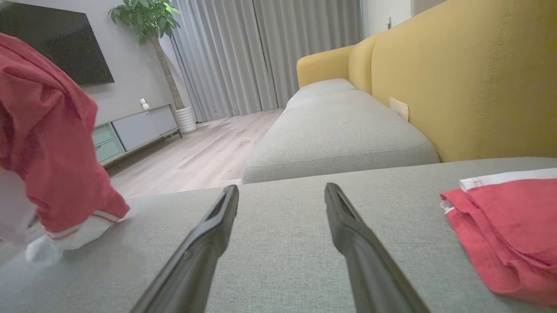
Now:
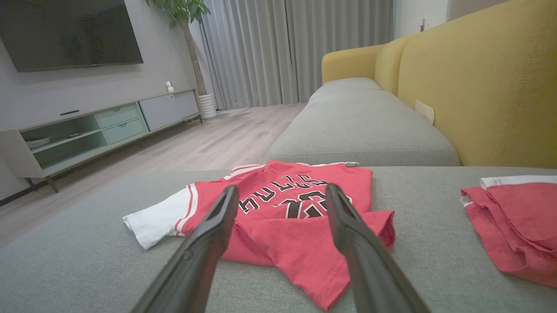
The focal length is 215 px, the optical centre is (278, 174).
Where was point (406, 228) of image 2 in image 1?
[385, 245]
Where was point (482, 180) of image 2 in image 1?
[461, 181]
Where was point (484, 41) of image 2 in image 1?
[448, 32]
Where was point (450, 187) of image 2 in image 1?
[429, 190]
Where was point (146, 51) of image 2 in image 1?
[117, 69]
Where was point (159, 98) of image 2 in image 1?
[133, 117]
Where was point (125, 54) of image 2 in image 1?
[94, 75]
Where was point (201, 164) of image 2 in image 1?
[182, 181]
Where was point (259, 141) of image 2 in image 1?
[240, 151]
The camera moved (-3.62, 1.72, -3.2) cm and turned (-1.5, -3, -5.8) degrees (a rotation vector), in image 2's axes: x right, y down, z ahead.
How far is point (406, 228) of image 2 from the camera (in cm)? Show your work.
Match in image 1: (385, 245)
Lens distortion: small
Without the rotation = (385, 245) rotated by (1.5, 3, 5.8) degrees = (391, 252)
Shift in y = 252 - 228 = 24 px
Pixels from centre = 252 - 174 = 78 px
Depth = (focal length · move down - pixels from centre · move ahead) / shift = (215 · 1.72 - 78 · (-3.2)) / 24 = (369.8 - (-249.6)) / 24 = 619.4 / 24 = 25.8 cm
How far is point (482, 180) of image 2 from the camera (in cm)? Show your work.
Match in image 1: (461, 181)
Lens distortion: too large to triangulate
Estimated depth ≈ 26.1 cm
